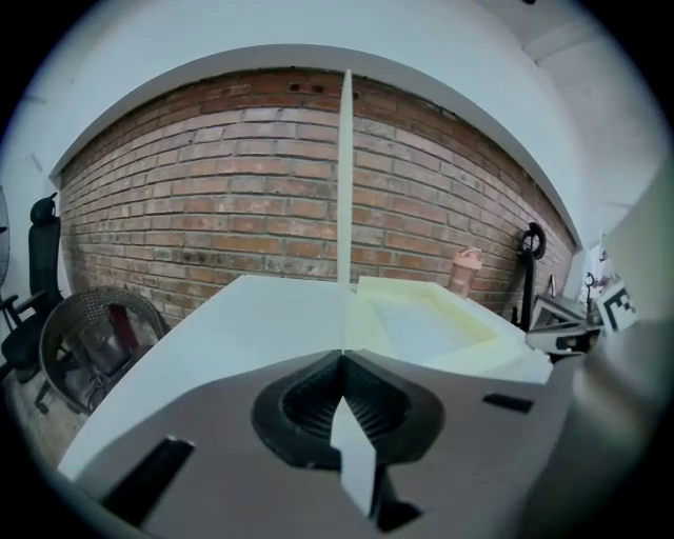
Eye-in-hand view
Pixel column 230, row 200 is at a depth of 0.392 m.
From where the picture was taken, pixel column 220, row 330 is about 0.223 m away.
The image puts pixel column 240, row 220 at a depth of 0.413 m.
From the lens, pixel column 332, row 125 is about 0.370 m away.
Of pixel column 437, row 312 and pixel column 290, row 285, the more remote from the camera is pixel column 290, row 285.
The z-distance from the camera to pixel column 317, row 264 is 0.481 m.
